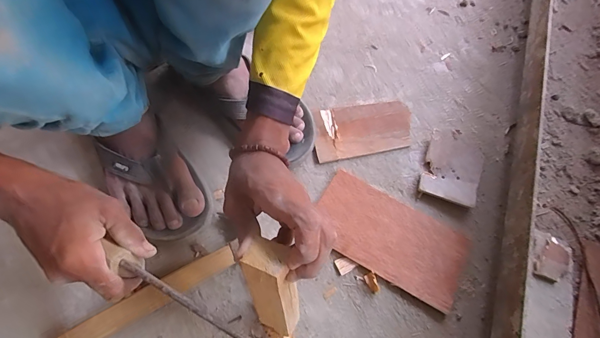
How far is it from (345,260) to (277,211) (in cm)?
18.4

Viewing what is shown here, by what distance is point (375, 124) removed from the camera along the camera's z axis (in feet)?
1.619

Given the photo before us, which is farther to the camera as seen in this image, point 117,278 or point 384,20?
point 384,20

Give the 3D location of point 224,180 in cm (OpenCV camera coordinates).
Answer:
(-10.4, 1.5, 46.5)

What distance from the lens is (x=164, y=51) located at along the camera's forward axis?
398mm

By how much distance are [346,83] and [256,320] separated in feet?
1.200

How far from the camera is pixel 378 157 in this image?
48.3 centimetres

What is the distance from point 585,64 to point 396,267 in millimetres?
431

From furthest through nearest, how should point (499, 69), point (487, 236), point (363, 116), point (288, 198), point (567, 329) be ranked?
point (499, 69) → point (363, 116) → point (487, 236) → point (567, 329) → point (288, 198)

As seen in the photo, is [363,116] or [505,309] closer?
[505,309]

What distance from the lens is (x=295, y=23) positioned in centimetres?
32.3

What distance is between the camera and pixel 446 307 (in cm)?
39.2

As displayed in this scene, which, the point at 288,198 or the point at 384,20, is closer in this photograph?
the point at 288,198

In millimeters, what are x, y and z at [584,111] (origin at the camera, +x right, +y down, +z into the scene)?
(393, -79, 467)

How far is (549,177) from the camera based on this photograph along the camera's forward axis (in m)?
0.432

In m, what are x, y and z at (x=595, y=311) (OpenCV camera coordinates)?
(0.311, 0.150, 0.355)

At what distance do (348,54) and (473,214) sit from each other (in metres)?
0.313

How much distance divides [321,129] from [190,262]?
252 mm

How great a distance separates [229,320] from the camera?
390 millimetres

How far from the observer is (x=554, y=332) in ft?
1.114

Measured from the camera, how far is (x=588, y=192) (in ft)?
1.381

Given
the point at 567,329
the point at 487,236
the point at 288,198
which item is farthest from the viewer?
the point at 487,236

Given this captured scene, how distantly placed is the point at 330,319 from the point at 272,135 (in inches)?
8.90
